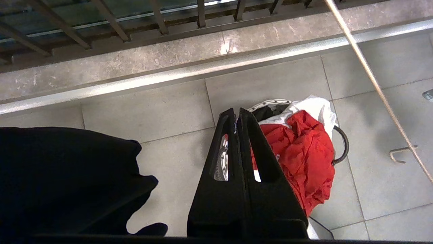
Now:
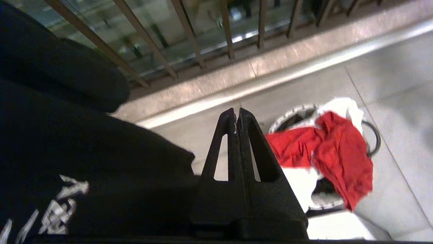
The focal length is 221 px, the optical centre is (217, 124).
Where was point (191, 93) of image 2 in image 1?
[146, 62]
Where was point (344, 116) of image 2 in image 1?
[317, 118]
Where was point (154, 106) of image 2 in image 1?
[96, 73]
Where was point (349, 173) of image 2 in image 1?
[311, 181]
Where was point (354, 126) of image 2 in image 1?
[325, 131]
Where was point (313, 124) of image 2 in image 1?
[283, 123]
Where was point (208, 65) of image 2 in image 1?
[171, 31]
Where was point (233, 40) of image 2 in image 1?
[206, 3]
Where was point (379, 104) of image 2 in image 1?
[345, 102]
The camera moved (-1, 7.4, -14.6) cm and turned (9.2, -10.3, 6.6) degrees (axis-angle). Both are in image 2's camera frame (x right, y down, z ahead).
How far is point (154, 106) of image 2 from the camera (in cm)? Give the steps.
Same point in image 1: (96, 73)
Lens distortion: small
Corrected for the turn = (96, 73) rotated by (-9.2, 10.3, -6.6) degrees = (143, 122)
Parallax in y = 122 - 106 = 16 px
Pixels from centre = 122 - 124 = -2 px
Depth = (focal length * move down - pixels from centre * move ahead) / parallax = (221 * 7.4 - (-2) * (-14.6)) / 16 = (1635.4 - 29.2) / 16 = 1606.2 / 16 = 100.4 cm
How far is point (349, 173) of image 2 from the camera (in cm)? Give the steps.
Same point in image 1: (311, 181)
Lens distortion: small
Corrected for the turn = (311, 181) rotated by (-9.2, 10.3, -6.6) degrees = (379, 214)
Parallax in y = 214 - 173 = 41 px
Pixels from centre = 214 - 124 = 90 px
Depth = (focal length * move down - pixels from centre * move ahead) / parallax = (221 * 7.4 - 90 * (-14.6)) / 41 = (1635.4 - (-1314)) / 41 = 2949.4 / 41 = 71.9 cm
